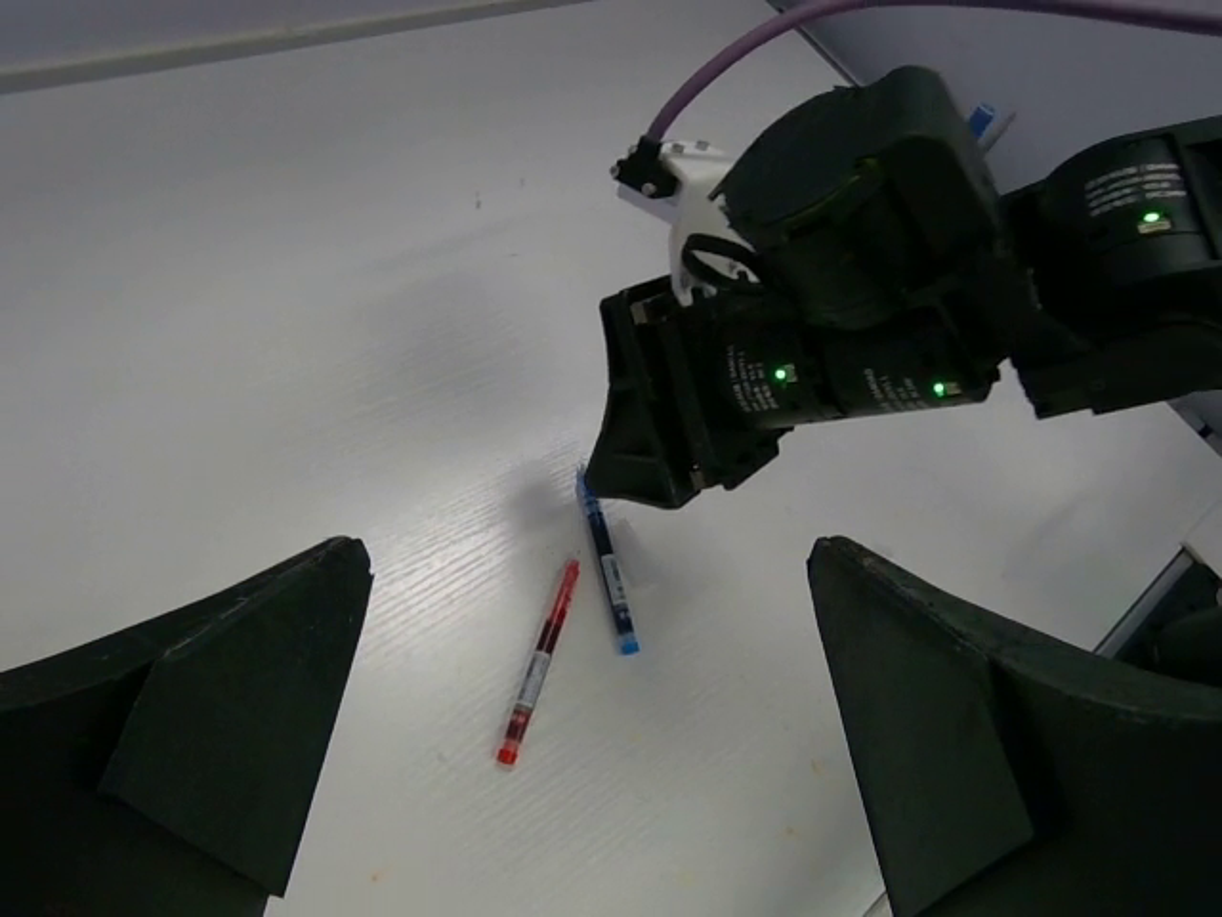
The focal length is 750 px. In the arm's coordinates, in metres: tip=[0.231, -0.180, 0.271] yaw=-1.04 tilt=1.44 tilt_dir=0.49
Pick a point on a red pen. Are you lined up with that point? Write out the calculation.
Red pen: pixel (548, 635)
Where the gripper would land if lowered straight down: (470, 771)
Gap right in the picture ≈ 0.035 m
Gap up in the picture ≈ 0.069 m
Picture right, in the arm's axes = (cos(yaw), sin(yaw)) = (cos(-1.04), sin(-1.04)) = (0.506, -0.862)
Picture up, in the arm's axes = (-sin(yaw), cos(yaw)) = (0.862, 0.506)
Move = gap right * picture right + gap up * picture up = 0.035 * (0.506, -0.862) + 0.069 * (0.862, 0.506) = (0.077, 0.005) m
New position = tip + move = (0.231, -0.180) + (0.077, 0.005) = (0.308, -0.175) m
Distance to move = sqrt(0.077^2 + 0.005^2) = 0.077 m
Lined up (within 0.02 m)? 0.077 >= 0.02, so no
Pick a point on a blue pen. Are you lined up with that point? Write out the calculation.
Blue pen: pixel (608, 568)
Where the gripper would land if lowered straight down: (470, 771)
Gap right in the picture ≈ 0.068 m
Gap up in the picture ≈ 0.111 m
Picture right, in the arm's axes = (cos(yaw), sin(yaw)) = (cos(-1.04), sin(-1.04)) = (0.506, -0.862)
Picture up, in the arm's axes = (-sin(yaw), cos(yaw)) = (0.862, 0.506)
Move = gap right * picture right + gap up * picture up = 0.068 * (0.506, -0.862) + 0.111 * (0.862, 0.506) = (0.130, -0.002) m
New position = tip + move = (0.231, -0.180) + (0.130, -0.002) = (0.361, -0.182) m
Distance to move = sqrt(0.130^2 + (-0.002)^2) = 0.130 m
Lined up (within 0.02 m)? 0.130 >= 0.02, so no
